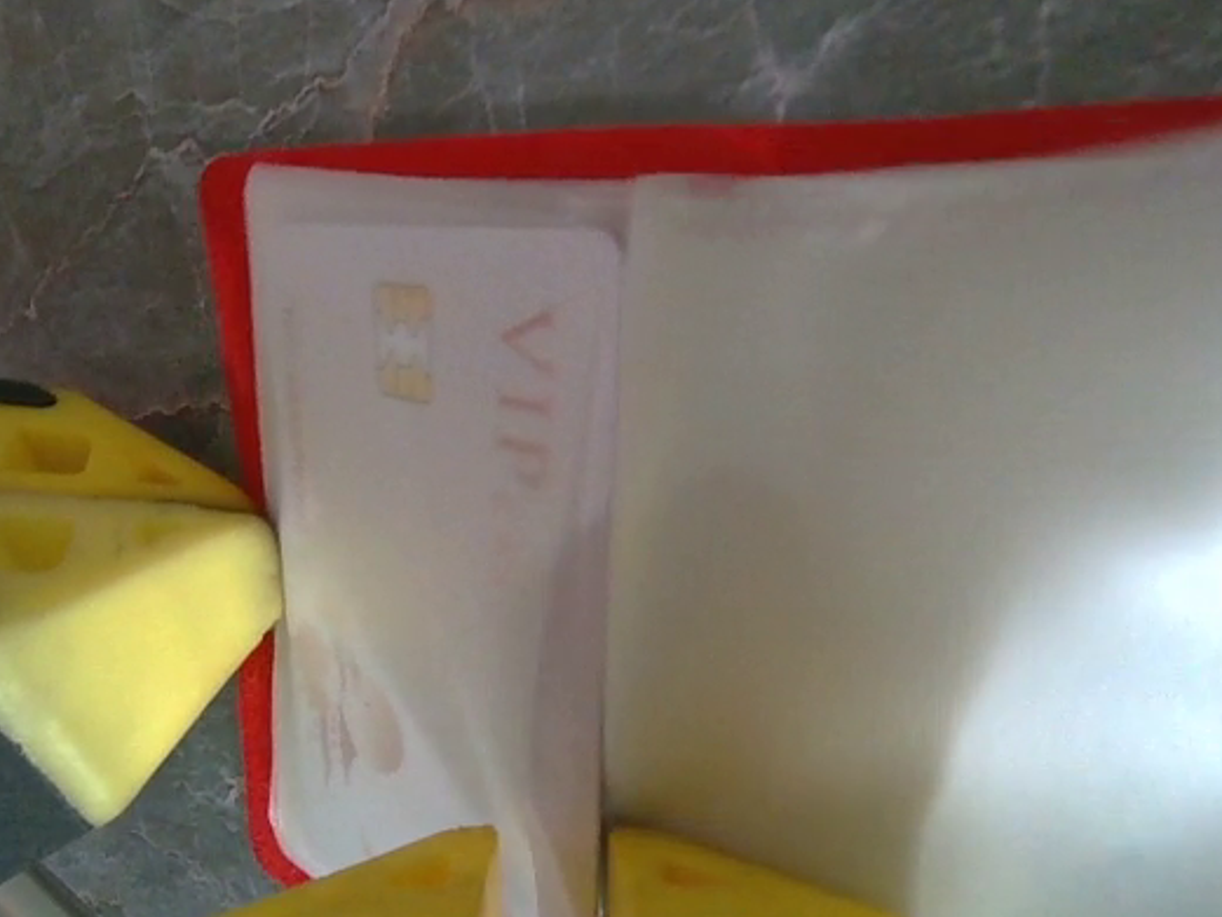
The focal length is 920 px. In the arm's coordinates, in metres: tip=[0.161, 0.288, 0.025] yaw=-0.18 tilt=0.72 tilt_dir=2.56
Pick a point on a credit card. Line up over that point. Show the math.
Credit card: at (472, 439)
Going straight down, the gripper lands at: (573, 858)
Error right in the image ~ -0.013 m
Error up in the image ~ 0.043 m
Image right, in the arm's axes = (cos(yaw), sin(yaw)) = (cos(-0.18), sin(-0.18)) = (0.984, -0.179)
Image up, in the arm's axes = (-sin(yaw), cos(yaw)) = (0.179, 0.984)
Move = error right * image right + error up * image up = -0.013 * (0.984, -0.179) + 0.043 * (0.179, 0.984) = (-0.005, 0.045) m
New position = tip + move = (0.161, 0.288) + (-0.005, 0.045) = (0.156, 0.333) m
Distance to move = sqrt((-0.005)**2 + 0.045**2) = 0.045 m
Lined up to begin with (within 0.02 m)? 0.045 >= 0.02, so no
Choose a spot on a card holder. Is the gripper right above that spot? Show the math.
Card holder: at (496, 153)
Going straight down, the gripper lands at: (573, 858)
Error right in the image ~ -0.013 m
Error up in the image ~ 0.072 m
Image right, in the arm's axes = (cos(yaw), sin(yaw)) = (cos(-0.18), sin(-0.18)) = (0.984, -0.179)
Image up, in the arm's axes = (-sin(yaw), cos(yaw)) = (0.179, 0.984)
Move = error right * image right + error up * image up = -0.013 * (0.984, -0.179) + 0.072 * (0.179, 0.984) = (0.000, 0.073) m
New position = tip + move = (0.161, 0.288) + (0.000, 0.073) = (0.161, 0.361) m
Distance to move = sqrt(0.000**2 + 0.073**2) = 0.073 m
Lined up (within 0.02 m)? 0.073 >= 0.02, so no
